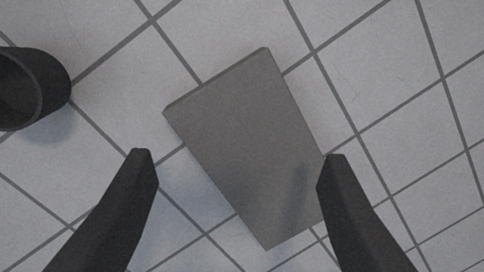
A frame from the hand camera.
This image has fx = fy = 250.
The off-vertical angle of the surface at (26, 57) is 3°.
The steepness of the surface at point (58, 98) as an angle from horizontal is 87°.
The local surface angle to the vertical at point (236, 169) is 90°.
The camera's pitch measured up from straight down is 22°.
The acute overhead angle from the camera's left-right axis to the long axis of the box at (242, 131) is 60°.
